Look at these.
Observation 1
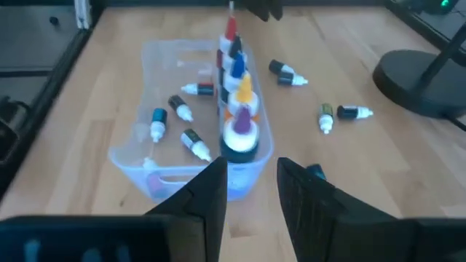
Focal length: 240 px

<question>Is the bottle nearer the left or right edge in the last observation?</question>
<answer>right</answer>
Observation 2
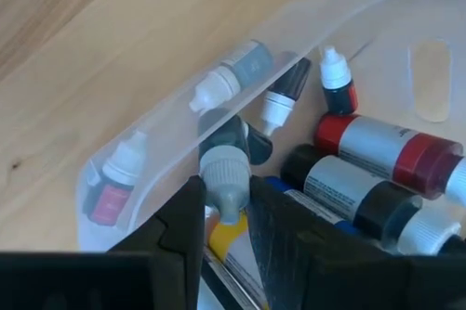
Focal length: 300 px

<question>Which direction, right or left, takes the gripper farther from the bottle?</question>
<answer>left</answer>
